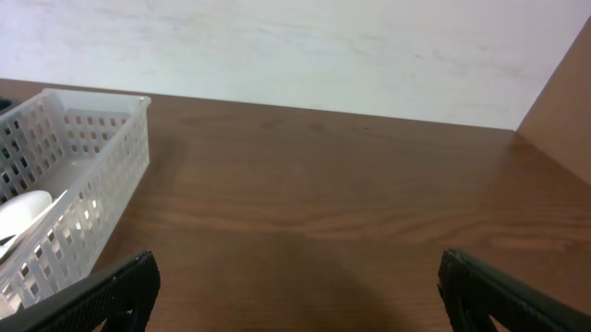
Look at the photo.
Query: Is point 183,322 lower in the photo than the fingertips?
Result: Yes
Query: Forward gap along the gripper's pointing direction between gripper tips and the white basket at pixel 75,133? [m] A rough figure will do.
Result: ~0.28 meters
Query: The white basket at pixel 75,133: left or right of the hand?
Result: Left
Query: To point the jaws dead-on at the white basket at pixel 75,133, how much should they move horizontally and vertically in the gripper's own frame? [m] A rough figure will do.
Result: Left: 0.27 meters / down: 0.05 meters
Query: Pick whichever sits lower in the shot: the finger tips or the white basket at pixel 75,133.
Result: The finger tips
